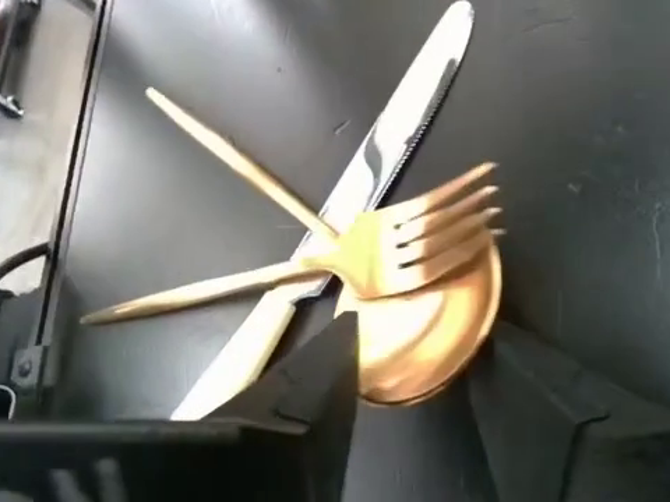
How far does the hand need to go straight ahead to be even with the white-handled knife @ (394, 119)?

around 4.7 centimeters

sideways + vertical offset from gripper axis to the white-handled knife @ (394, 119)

left 0.4 centimeters, up 4.5 centimeters

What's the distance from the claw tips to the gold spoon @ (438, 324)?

around 2.0 centimeters

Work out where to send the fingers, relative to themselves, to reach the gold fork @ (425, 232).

right 0.1 centimeters, up 2.6 centimeters, back 0.3 centimeters

